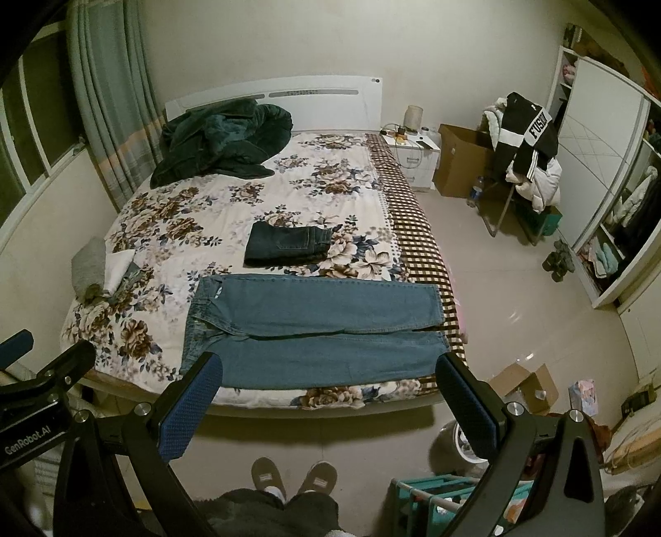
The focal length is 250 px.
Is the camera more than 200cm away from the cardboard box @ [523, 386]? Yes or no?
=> no
